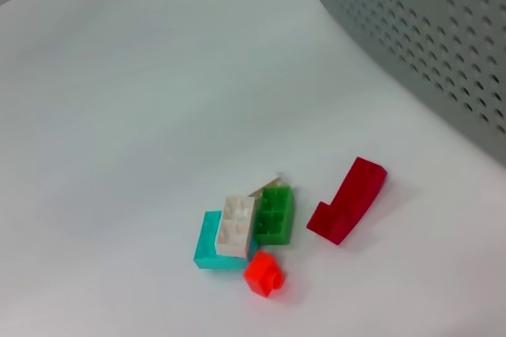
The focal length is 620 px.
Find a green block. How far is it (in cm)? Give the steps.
Pixel: (277, 200)
Edge pixels: (271, 244), (279, 187)
Size in pixels = sqrt((279 - 271)^2 + (244 - 187)^2) = 58 px
Physical size ≈ 3.2 cm
Distance = focal length * physical size / size in pixels = 620 * 3.2 / 58 = 34.2 cm
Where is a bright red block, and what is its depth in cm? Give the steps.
Pixel: (332, 221)
Edge pixels: (320, 235), (377, 165)
Size in pixels = sqrt((377 - 320)^2 + (235 - 165)^2) = 90 px
Physical size ≈ 4.8 cm
Distance = focal length * physical size / size in pixels = 620 * 4.8 / 90 = 33.1 cm
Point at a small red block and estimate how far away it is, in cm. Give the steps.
Pixel: (263, 275)
Edge pixels: (248, 283), (276, 264)
Size in pixels = sqrt((276 - 248)^2 + (283 - 264)^2) = 34 px
Physical size ≈ 1.7 cm
Distance = focal length * physical size / size in pixels = 620 * 1.7 / 34 = 31.0 cm
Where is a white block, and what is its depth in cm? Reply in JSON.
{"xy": [234, 233], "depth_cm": 32.2}
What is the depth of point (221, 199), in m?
0.370
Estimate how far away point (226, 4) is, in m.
0.518
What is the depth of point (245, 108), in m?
0.418
